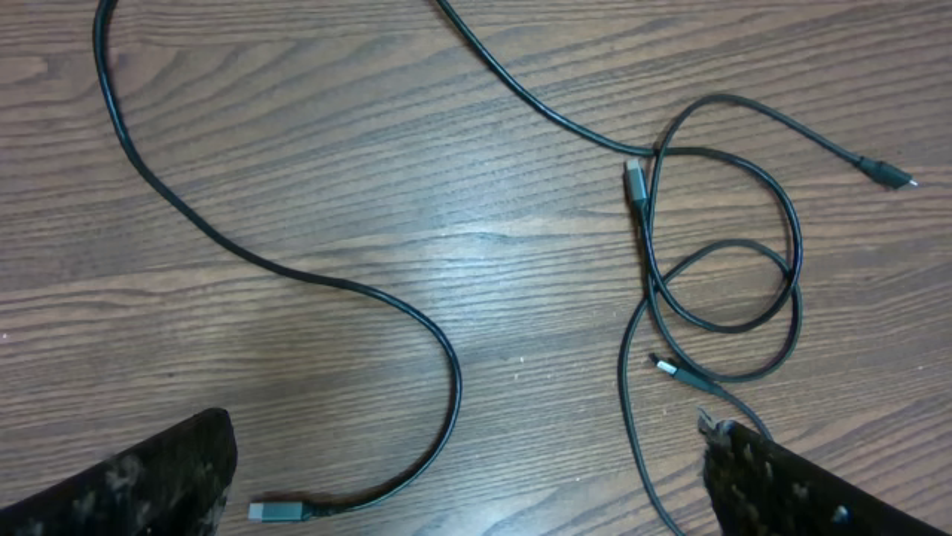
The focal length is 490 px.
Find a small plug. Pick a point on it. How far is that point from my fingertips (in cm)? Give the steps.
Where the fingertips would meet: pixel (472, 440), depth ~ 9.5 cm
Small plug: pixel (881, 170), depth ~ 33.3 cm
Ahead = object depth - fingertip depth = 33.3 - 9.5 = 23.8 cm
Right of the fingertips ~ 28.2 cm
Down from the fingertips ~ -10.2 cm
Total distance = sqrt(ahead**2 + right**2 + down**2) = sqrt(23.8**2 + 28.2**2 + (-10.2)**2) = 38.3 cm
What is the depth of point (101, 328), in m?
0.258
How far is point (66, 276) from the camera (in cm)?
25.7
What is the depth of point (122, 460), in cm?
6.9
